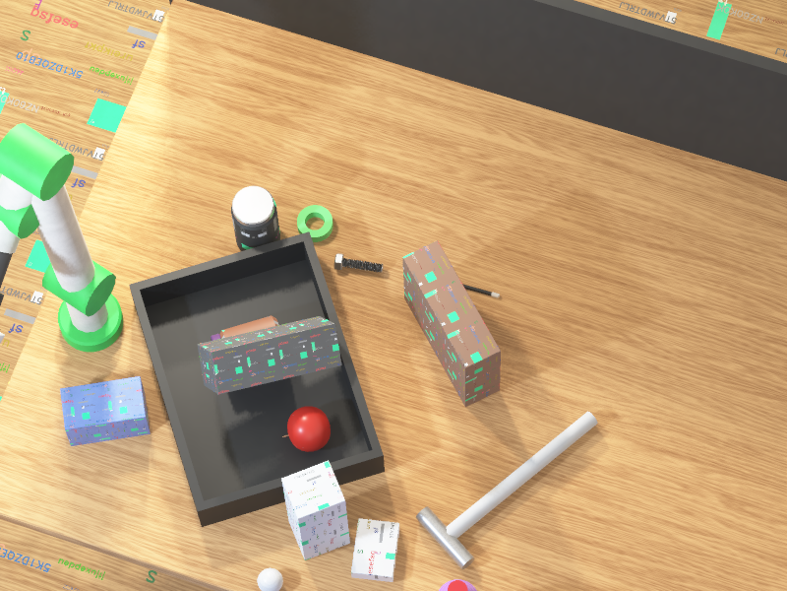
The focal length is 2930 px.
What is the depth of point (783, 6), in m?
5.788
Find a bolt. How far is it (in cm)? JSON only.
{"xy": [356, 264], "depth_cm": 472.6}
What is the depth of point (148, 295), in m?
4.683
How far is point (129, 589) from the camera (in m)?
5.343
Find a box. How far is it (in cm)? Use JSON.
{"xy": [104, 411], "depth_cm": 457.3}
